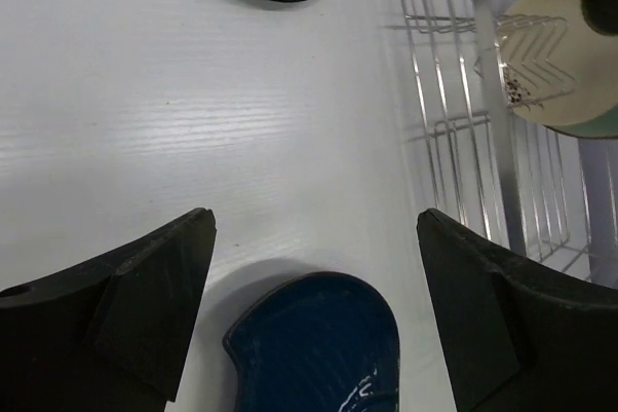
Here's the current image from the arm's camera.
- Which way, left or right, should the robot turn its wrist to bring the cream round plate @ [603, 65] to the middle of the picture?
[a] left [b] right
- b
- Is a small rightward camera yaw a good way to centre the dish rack @ [507, 176]?
[a] no [b] yes
- b
- Within the frame, could more equal-width items be lined up side by side to the left of the dish rack @ [507, 176] than to its right?
[a] yes [b] no
- a
